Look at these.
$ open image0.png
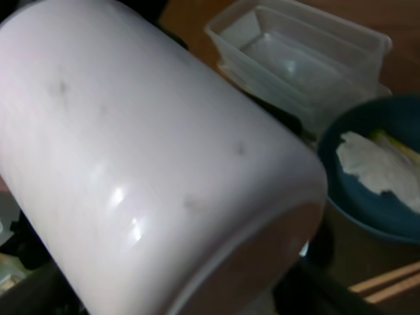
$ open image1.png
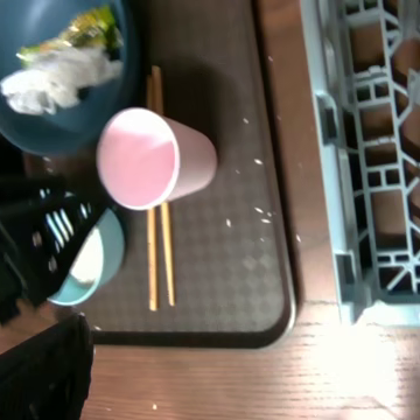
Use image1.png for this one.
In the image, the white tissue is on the left.
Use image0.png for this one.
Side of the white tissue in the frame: right.
